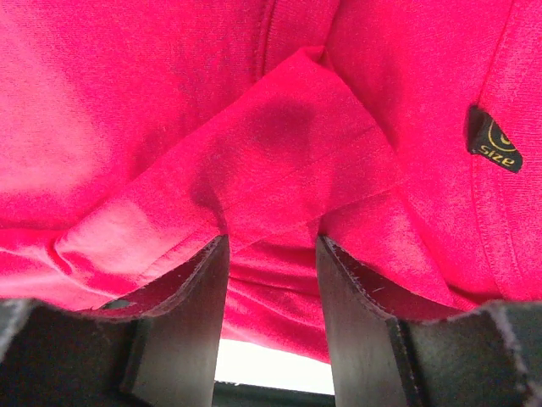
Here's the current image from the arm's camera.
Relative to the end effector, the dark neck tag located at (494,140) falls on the right.
